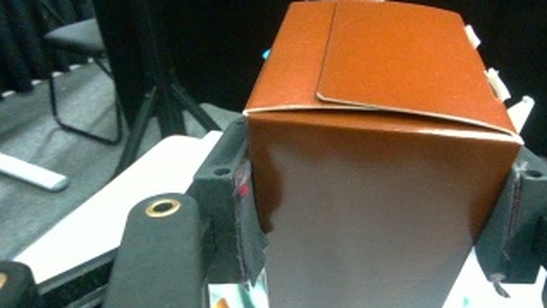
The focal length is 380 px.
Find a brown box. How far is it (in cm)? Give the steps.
Location: (384, 140)
Edge pixels: (252, 167), (510, 162)
Size in the image = sqrt((510 - 252)^2 + (167 - 162)^2) = 258 px
True size: about 5.4 cm
Depth = focal length * true size / size in the image = 380 * 5.4 / 258 = 8.0 cm
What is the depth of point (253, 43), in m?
1.326
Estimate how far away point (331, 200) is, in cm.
8.4
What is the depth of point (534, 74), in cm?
105.7
